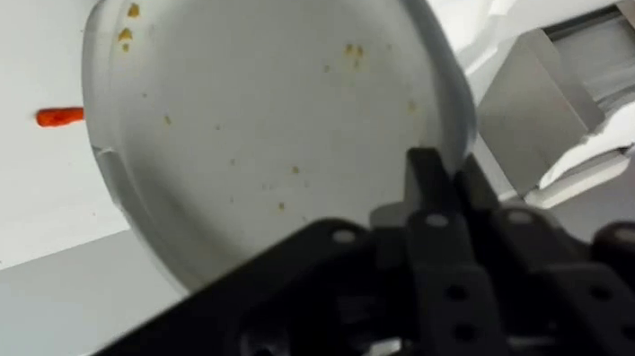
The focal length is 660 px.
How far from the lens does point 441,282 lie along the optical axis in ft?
0.33

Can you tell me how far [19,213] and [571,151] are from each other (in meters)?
0.50

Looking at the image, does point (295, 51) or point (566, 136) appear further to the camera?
point (566, 136)

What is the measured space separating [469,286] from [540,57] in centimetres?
57.5

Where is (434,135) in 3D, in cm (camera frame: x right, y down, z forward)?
(3.0, -1.1, 16.6)

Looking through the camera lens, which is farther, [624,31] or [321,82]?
[624,31]

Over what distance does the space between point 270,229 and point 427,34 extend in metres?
0.08

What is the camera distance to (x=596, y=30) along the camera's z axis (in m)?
0.65

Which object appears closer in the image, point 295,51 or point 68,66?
point 295,51

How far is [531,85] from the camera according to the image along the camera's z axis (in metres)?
0.65

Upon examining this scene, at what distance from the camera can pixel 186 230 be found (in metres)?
0.22

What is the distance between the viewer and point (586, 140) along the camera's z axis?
0.63 metres

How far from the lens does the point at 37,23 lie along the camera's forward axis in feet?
1.15

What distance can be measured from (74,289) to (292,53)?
48.9 cm

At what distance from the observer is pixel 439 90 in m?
0.16

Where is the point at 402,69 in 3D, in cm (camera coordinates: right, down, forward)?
(2.2, -2.8, 16.7)

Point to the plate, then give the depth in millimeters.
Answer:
(277,61), 194 millimeters

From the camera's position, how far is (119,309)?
0.61m
